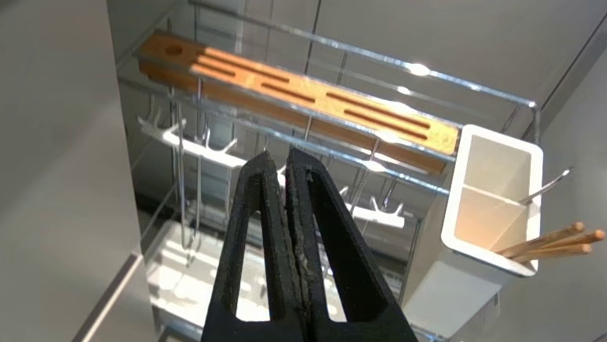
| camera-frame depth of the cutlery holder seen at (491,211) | 48.4 cm. |
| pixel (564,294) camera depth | 43.2 cm. |
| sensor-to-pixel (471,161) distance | 53.9 cm. |
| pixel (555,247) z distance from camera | 39.6 cm. |
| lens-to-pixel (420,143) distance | 52.0 cm. |
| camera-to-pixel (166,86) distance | 57.2 cm. |
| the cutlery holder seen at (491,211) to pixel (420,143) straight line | 9.2 cm. |
